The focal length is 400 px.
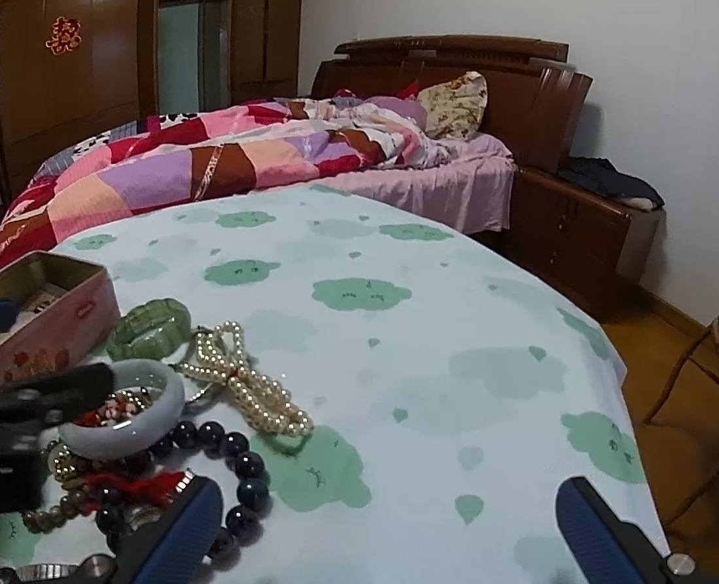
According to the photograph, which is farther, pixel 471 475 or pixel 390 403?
pixel 390 403

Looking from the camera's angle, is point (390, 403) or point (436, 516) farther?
point (390, 403)

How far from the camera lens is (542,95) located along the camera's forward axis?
4.706ft

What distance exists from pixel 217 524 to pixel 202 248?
0.317 metres

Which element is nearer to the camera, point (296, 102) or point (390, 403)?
point (390, 403)

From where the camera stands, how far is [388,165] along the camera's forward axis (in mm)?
1312

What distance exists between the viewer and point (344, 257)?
342 mm

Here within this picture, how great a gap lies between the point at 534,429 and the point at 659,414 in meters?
1.184

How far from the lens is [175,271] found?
33.5 cm

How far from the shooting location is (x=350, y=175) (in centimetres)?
121.0

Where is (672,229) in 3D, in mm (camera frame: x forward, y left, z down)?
(1296, -1284, -331)

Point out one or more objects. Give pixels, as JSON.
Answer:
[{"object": "white bangle", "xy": [137, 437]}]

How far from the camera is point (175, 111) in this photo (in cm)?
346.0

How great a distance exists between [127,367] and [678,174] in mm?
1828

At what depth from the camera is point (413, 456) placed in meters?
0.165

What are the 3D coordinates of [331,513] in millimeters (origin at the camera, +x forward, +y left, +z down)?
(140, 12, 86)

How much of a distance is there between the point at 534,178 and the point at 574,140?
0.418 meters

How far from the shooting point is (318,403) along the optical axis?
19.9 cm
